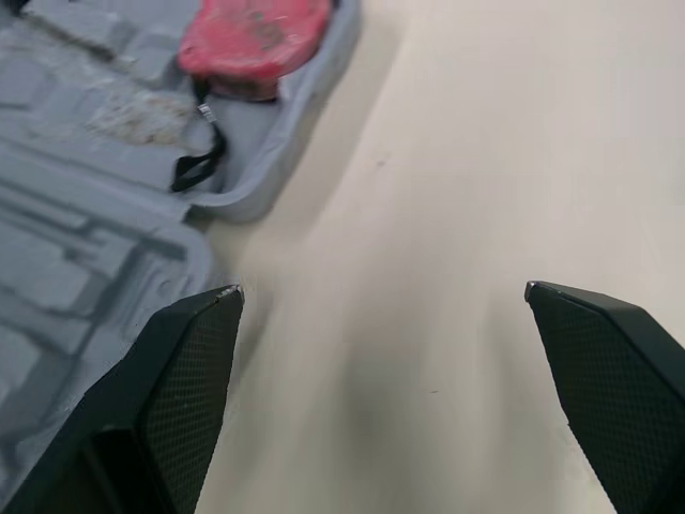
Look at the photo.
1. what depth is the surface at (375, 374) at
Answer in cm. Leave out the unit.
13.0
2. Answer this for the image: the surface at (315, 326) closer to the camera than the surface at (40, 21)? (Y/N)
Y
3. Going by depth from the camera, is the surface at (635, 395) the nearer one relative to the surface at (131, 107)? (Y/N)
Y
4. whats closer to the camera the surface at (62, 337) or the surface at (343, 20)
surface at (62, 337)
5. Distance between the surface at (375, 374) and the surface at (131, 107) please
Answer in cm. Leave out the unit.
14.8
